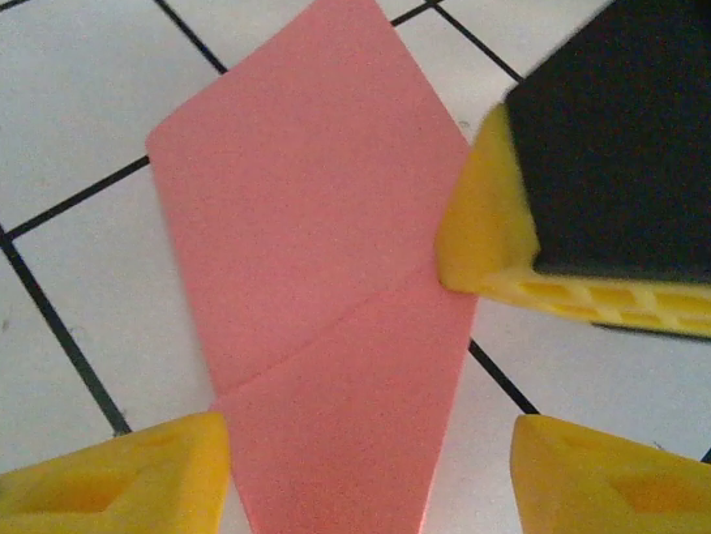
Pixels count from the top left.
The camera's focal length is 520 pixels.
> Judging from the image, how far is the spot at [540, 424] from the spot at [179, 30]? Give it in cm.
20.9cm
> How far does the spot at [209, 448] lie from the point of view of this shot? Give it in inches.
3.3in
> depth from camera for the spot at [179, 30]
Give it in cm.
21.5cm
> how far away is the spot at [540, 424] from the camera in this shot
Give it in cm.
8.5cm
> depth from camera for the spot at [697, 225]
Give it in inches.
2.7in
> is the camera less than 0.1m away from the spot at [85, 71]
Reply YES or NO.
NO
